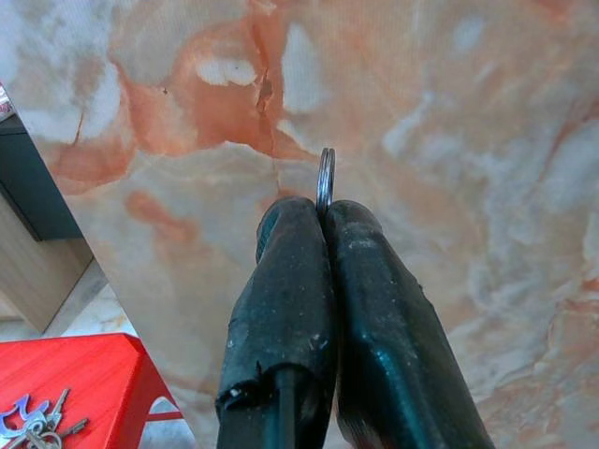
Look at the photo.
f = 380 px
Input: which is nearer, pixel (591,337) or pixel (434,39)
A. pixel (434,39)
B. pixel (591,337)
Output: A.
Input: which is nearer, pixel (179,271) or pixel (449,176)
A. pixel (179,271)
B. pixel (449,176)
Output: B.
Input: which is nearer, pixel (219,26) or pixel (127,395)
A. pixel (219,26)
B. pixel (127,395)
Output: A.
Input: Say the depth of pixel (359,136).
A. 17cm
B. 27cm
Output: A.
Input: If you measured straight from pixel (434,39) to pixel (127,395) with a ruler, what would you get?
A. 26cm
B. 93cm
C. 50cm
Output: C.
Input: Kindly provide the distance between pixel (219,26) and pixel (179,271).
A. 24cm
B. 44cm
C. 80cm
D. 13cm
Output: D.
